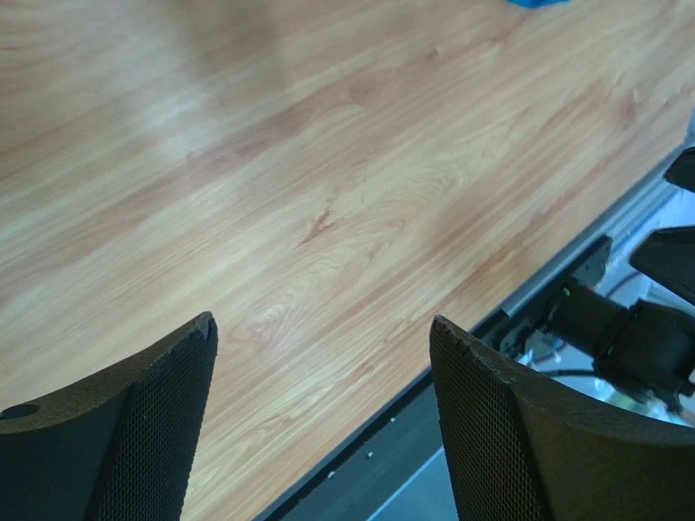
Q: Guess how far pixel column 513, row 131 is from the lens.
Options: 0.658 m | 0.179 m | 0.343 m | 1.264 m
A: 0.343 m
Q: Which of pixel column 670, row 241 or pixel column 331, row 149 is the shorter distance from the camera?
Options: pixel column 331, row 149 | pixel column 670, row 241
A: pixel column 670, row 241
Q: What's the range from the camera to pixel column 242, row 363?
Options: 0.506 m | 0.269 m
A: 0.269 m
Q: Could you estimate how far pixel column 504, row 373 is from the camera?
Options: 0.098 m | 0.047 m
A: 0.098 m
